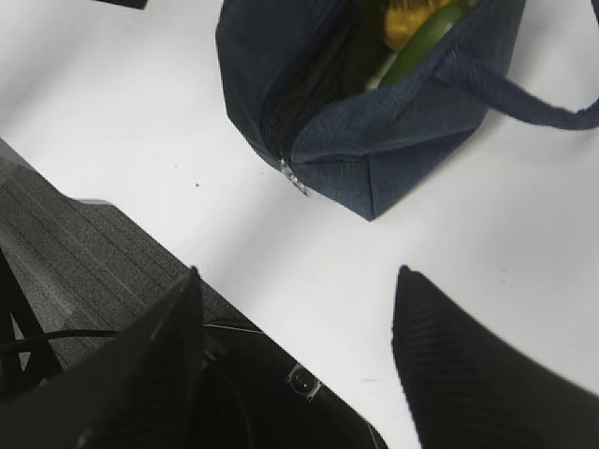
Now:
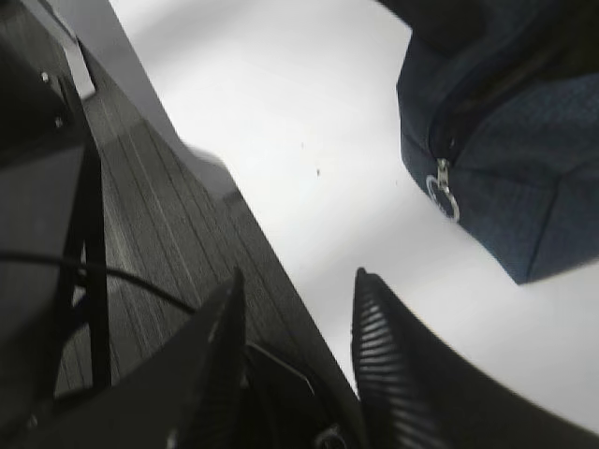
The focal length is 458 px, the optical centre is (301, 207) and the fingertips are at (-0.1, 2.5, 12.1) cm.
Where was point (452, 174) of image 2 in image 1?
[293, 167]
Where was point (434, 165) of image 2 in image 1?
[278, 164]
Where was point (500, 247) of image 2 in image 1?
[347, 202]
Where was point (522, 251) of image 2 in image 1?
[362, 201]
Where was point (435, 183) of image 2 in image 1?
[286, 174]
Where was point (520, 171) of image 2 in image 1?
[337, 157]
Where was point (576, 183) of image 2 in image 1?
[378, 155]
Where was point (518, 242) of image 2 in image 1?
[357, 197]
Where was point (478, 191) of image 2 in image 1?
[316, 174]
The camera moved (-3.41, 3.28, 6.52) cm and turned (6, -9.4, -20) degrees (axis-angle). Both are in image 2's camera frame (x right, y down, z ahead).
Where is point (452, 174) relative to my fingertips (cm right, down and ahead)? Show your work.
Match in image 1: (293, 167)
Lens distortion: small
Without the rotation = (293, 167) rotated by (-6, 9.4, 20) degrees = (373, 227)
Shift in x = 373 − 452 = -79 px
Pixels from centre = 373 − 301 = 72 px
Depth = (focal length × move right − pixels from centre × move ahead) ÷ shift = (458 × (-3.41) − 72 × 6.52) ÷ (-79) = (-1561.78 − 469.44) ÷ (-79) = -2031.22 ÷ (-79) = 25.7 cm
Right of the camera = (x − centre x) × depth ÷ focal length = (452 − 301) × 25.7 ÷ 458 = 8.5 cm
Down from the camera = (y − centre y) × depth ÷ focal length = (174 − 207) × 25.7 ÷ 458 = -1.9 cm
From the fingertips = (right, down, depth) − fingertips = (8.5, -1.9, 25.7) − (-0.1, 2.5, 12.1) = (8.6, -4.4, 13.6) cm
Between the fingers? no
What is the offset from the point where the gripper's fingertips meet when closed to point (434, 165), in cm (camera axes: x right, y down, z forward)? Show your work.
Match in image 1: (278, 164)
Lens distortion: small
Without the rotation = (278, 164) rotated by (-6, 9.4, 20) degrees = (360, 219)
Shift in x = 360 − 434 = -74 px
Pixels from centre = 360 − 301 = 59 px
Depth = (focal length × move right − pixels from centre × move ahead) ÷ shift = (458 × (-3.41) − 59 × 6.52) ÷ (-74) = (-1561.78 − 384.68) ÷ (-74) = -1946.46 ÷ (-74) = 26.3 cm
Right of the camera = (x − centre x) × depth ÷ focal length = (434 − 301) × 26.3 ÷ 458 = 7.6 cm
Down from the camera = (y − centre y) × depth ÷ focal length = (165 − 207) × 26.3 ÷ 458 = -2.4 cm
From the fingertips = (right, down, depth) − fingertips = (7.6, -2.4, 26.3) − (-0.1, 2.5, 12.1) = (7.7, -4.9, 14.2) cm
Between the fingers? no
